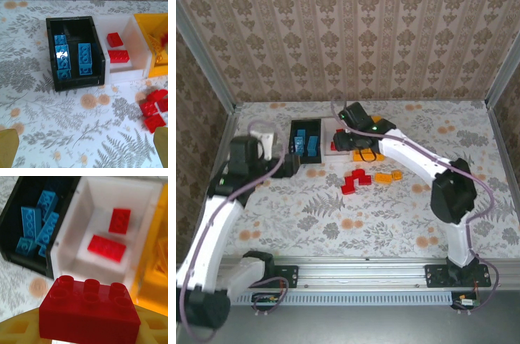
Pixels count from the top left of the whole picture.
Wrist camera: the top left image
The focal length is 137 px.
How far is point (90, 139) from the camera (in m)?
0.310
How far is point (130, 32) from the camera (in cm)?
39.2
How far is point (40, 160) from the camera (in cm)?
28.2
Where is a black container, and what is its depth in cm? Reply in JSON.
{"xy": [50, 52], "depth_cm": 29.8}
